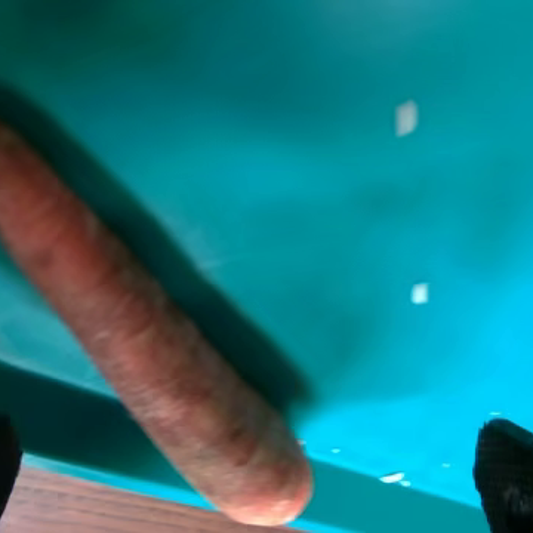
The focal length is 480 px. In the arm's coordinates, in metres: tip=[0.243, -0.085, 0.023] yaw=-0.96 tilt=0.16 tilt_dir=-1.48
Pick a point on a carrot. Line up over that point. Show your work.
Carrot: pixel (222, 436)
Going straight down, the gripper lands at: (235, 376)
Offset right in the picture ≈ -0.003 m
Offset up in the picture ≈ -0.009 m
Picture right, in the arm's axes = (cos(yaw), sin(yaw)) = (cos(-0.96), sin(-0.96)) = (0.574, -0.819)
Picture up, in the arm's axes = (-sin(yaw), cos(yaw)) = (0.819, 0.574)
Move = offset right * picture right + offset up * picture up = -0.003 * (0.574, -0.819) + (-0.009) * (0.819, 0.574) = (-0.009, -0.003) m
New position = tip + move = (0.243, -0.085) + (-0.009, -0.003) = (0.234, -0.088) m
Length of the move = sqrt((-0.009)^2 + (-0.003)^2) = 0.009 m
Lined up to begin with (within 0.02 m)? 0.009 < 0.02, so yes
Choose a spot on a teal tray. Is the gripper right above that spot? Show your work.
Teal tray: pixel (301, 209)
Going straight down, the gripper lands at: (235, 376)
Offset right in the picture ≈ 0.016 m
Offset up in the picture ≈ 0.035 m
Picture right, in the arm's axes = (cos(yaw), sin(yaw)) = (cos(-0.96), sin(-0.96)) = (0.574, -0.819)
Picture up, in the arm's axes = (-sin(yaw), cos(yaw)) = (0.819, 0.574)
Move = offset right * picture right + offset up * picture up = 0.016 * (0.574, -0.819) + 0.035 * (0.819, 0.574) = (0.038, 0.007) m
New position = tip + move = (0.243, -0.085) + (0.038, 0.007) = (0.281, -0.078) m
Length of the move = sqrt(0.038^2 + 0.007^2) = 0.039 m
Lined up (within 0.02 m)? 0.039 >= 0.02, so no
